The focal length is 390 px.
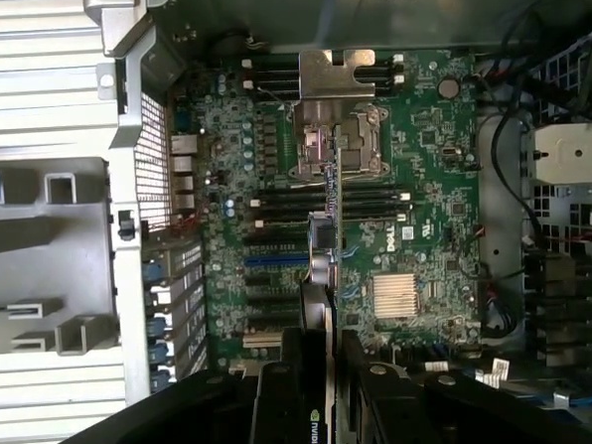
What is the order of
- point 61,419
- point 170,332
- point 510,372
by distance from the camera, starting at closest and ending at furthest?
point 170,332, point 510,372, point 61,419

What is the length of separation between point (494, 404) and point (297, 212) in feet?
1.014

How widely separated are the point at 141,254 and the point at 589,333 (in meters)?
0.368

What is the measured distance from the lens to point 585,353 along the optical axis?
1.111 feet

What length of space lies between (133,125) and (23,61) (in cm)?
25.5

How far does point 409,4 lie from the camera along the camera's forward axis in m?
0.305

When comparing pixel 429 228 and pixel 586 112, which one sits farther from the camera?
pixel 429 228

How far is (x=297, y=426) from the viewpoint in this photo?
0.083 meters

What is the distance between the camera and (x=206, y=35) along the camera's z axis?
344mm

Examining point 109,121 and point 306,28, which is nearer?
point 306,28

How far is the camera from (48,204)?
1.342 ft

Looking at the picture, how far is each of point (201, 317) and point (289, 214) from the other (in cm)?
13.4

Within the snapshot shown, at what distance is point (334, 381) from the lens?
15.4 centimetres

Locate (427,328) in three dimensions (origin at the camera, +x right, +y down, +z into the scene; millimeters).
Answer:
(137, 111, 409)

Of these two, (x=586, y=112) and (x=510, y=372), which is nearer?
(x=586, y=112)

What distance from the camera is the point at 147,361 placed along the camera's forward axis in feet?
0.838

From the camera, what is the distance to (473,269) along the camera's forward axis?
40.8 centimetres

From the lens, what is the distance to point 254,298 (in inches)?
15.85

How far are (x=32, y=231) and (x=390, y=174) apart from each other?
36.4 centimetres

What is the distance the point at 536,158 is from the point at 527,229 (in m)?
0.119

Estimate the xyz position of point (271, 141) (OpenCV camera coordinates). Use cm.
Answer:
(-2.4, -8.0, 39.1)

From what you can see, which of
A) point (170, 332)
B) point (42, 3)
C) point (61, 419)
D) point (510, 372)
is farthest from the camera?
point (61, 419)

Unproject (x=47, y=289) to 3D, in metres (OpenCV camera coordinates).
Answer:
(-0.267, 0.072, 0.415)
